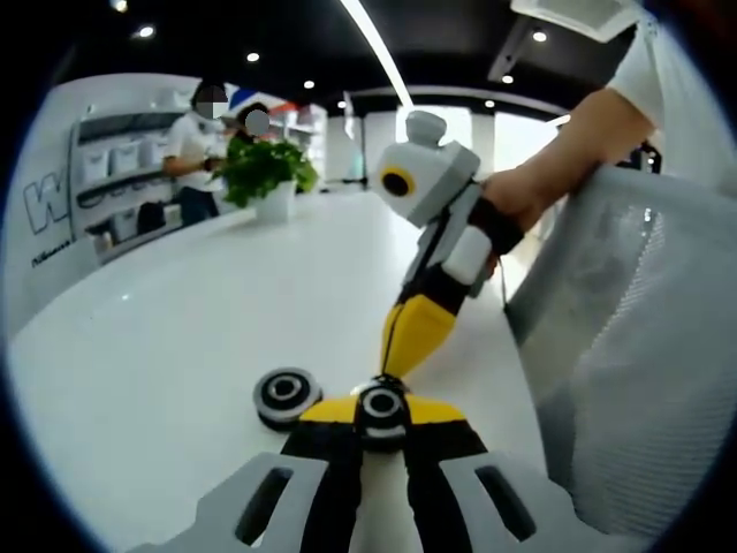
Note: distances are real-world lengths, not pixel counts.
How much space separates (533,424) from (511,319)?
143mm

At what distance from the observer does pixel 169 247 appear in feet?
1.849

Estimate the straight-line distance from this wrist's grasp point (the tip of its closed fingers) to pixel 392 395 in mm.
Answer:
9

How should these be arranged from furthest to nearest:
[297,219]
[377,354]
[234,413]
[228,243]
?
[297,219], [228,243], [377,354], [234,413]

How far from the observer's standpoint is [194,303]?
25.4 cm

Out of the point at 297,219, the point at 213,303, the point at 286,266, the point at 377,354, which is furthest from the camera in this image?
the point at 297,219

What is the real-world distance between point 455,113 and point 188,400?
220.07 inches

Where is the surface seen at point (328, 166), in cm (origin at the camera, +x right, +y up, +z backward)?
(-103.0, 251.8, -484.0)

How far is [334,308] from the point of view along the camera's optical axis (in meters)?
0.249

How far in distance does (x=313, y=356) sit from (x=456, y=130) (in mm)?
5382

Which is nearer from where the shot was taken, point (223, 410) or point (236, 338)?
point (223, 410)

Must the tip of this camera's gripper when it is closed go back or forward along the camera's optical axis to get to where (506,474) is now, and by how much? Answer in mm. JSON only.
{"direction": "back", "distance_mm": 71}

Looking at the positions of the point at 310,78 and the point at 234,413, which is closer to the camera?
the point at 234,413

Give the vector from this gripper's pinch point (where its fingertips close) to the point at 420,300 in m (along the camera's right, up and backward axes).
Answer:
(0.021, 0.049, -0.015)

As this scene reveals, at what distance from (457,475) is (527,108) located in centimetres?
595.2

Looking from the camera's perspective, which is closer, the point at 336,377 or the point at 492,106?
the point at 336,377

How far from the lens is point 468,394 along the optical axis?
14.4cm

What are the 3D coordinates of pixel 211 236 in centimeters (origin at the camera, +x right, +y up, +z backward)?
(-50.3, 13.9, -61.6)

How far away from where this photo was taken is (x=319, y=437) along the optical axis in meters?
0.076

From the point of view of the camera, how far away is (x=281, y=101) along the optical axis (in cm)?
311.2

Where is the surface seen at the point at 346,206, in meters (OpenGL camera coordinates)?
(-0.125, 0.313, -0.978)

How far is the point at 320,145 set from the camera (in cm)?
413.7

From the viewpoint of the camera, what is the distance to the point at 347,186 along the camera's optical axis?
1920 millimetres

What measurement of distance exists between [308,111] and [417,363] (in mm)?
4628

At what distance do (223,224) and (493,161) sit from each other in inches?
199.43

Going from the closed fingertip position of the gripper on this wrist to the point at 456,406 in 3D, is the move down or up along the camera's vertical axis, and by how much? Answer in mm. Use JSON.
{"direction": "down", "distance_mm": 20}

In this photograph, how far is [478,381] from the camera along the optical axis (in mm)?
153
